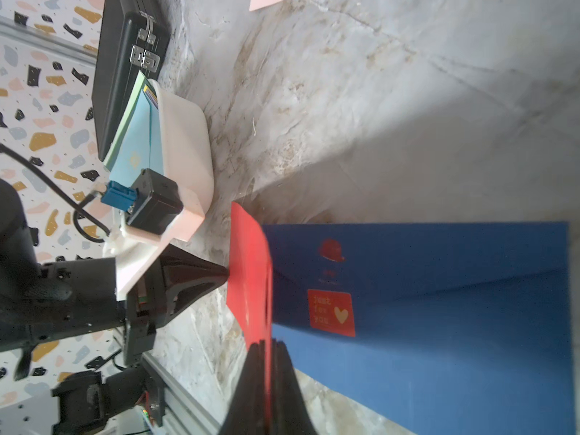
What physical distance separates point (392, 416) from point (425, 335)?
5.3 cm

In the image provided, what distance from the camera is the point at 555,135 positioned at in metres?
0.108

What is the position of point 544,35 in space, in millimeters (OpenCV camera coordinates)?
(105, -70, 110)

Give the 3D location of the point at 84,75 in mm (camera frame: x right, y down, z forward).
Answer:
(-607, -390, 660)

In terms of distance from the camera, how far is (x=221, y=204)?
27.8 cm

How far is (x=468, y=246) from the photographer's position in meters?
0.126

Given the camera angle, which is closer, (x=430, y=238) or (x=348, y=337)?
(x=430, y=238)

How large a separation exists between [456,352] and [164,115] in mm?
286

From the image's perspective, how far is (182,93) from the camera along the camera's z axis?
34.9 centimetres

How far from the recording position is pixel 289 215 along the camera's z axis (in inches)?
8.09

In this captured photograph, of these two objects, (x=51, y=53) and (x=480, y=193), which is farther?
(x=51, y=53)

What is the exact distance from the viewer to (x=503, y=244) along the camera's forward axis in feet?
0.388

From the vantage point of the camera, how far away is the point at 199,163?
10.40 inches

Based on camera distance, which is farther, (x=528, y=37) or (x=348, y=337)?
(x=348, y=337)

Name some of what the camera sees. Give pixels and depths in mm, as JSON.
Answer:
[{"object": "white storage box", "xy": [189, 142], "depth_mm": 259}, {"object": "navy envelope", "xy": [452, 302], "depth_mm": 130}]

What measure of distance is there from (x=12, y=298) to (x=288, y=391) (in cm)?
19.1

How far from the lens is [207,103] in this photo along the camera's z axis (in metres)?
0.298

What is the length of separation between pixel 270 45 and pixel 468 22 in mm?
152
